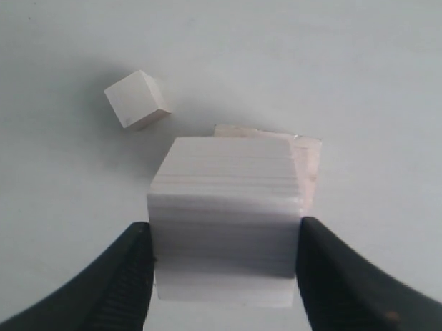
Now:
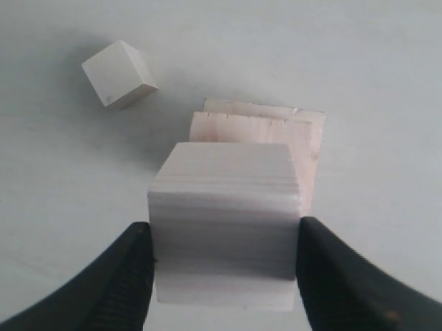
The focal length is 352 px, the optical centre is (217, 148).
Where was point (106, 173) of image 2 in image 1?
[120, 189]
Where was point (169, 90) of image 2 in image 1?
[181, 115]
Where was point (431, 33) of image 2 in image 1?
[419, 71]
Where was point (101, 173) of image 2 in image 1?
[116, 189]
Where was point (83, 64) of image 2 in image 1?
[105, 90]
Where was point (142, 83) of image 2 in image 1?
[158, 108]
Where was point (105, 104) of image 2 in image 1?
[124, 126]
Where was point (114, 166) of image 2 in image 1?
[128, 183]
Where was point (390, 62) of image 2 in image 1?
[382, 96]
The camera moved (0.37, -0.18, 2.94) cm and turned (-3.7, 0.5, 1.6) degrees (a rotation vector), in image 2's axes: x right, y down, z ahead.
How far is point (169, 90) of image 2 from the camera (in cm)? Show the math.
In image 1: (181, 115)
Lens distortion: small
Without the rotation = (181, 115) rotated by (3.7, -0.5, -1.6) degrees = (176, 93)
Parallax in x = 176 − 169 = 7 px, too small to triangulate
Estimated depth ≈ 32.3 cm
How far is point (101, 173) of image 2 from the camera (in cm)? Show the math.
In image 1: (116, 189)
Lens distortion: small
Without the rotation = (116, 189) rotated by (3.7, -0.5, -1.6) degrees = (114, 169)
Parallax in x = 114 − 101 = 13 px
Pixels from centre = 114 − 217 = -103 px
Depth = (focal length × move right − pixels from centre × move ahead) ÷ parallax = (352 × 0.37 − (-103) × 2.94) ÷ 13 = (130.24 − (-302.82)) ÷ 13 = 433.06 ÷ 13 = 33.3 cm
